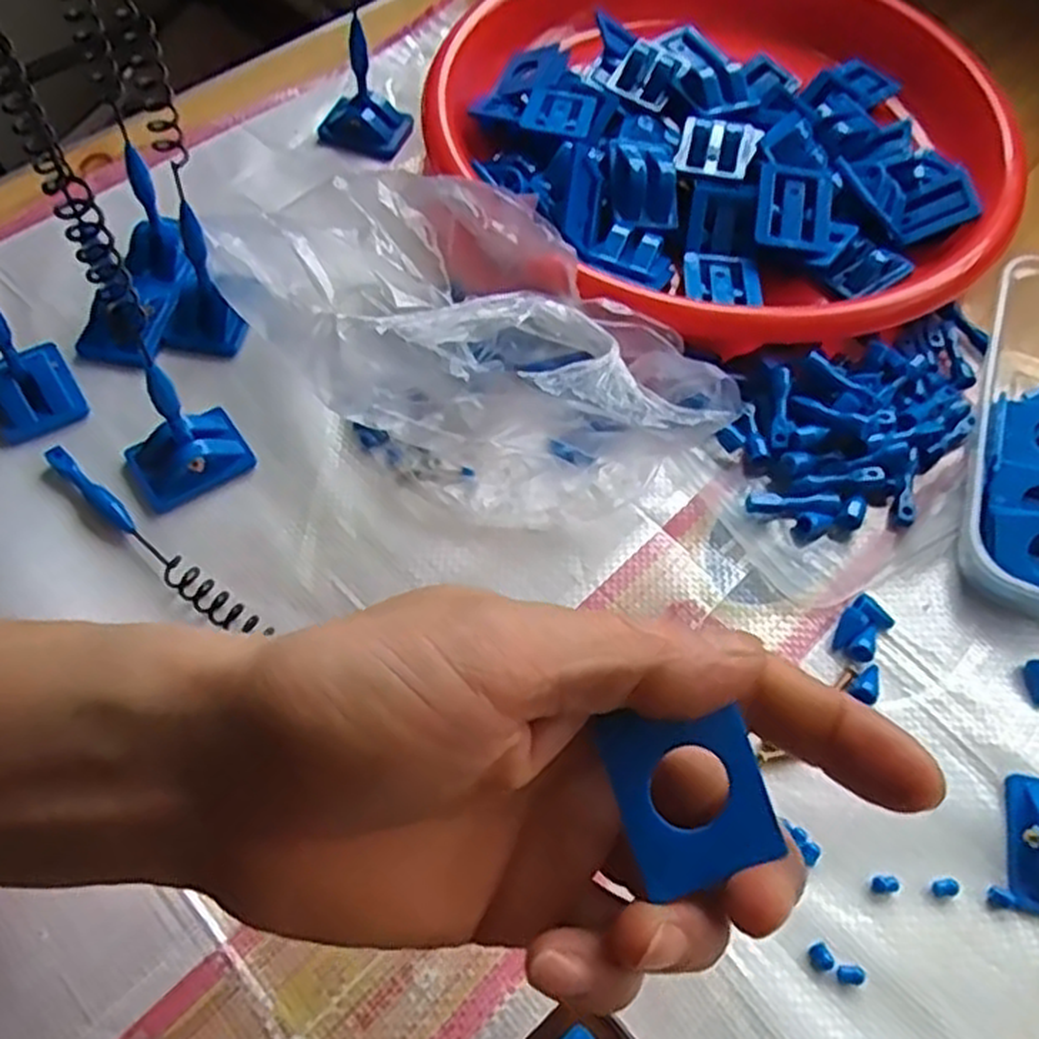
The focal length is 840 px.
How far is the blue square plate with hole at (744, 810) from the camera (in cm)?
18.1
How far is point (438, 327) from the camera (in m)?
0.311
